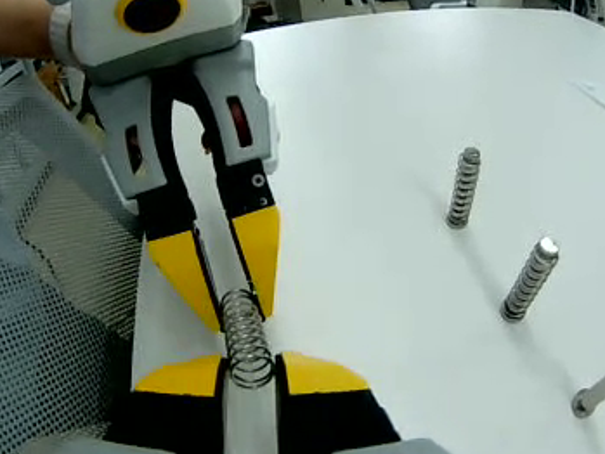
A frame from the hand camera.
Question: Estimate depth: the spot at pixel 299,253. Answer in cm.
Answer: approximately 24.9 cm

Question: What's the range from the camera to the spot at pixel 2,182 (cm)?
Answer: approximately 19.5 cm

Question: So how far away from us is the spot at pixel 309,321 in this picture (cm)?
Answer: approximately 21.1 cm

Question: Quick one: how much further out is the spot at pixel 177,321 than the spot at pixel 184,30 (cm)?
Answer: approximately 8.3 cm

Question: I need to know if the spot at pixel 364,317 is closer than 10 cm to the camera. Answer yes or no.
Answer: no

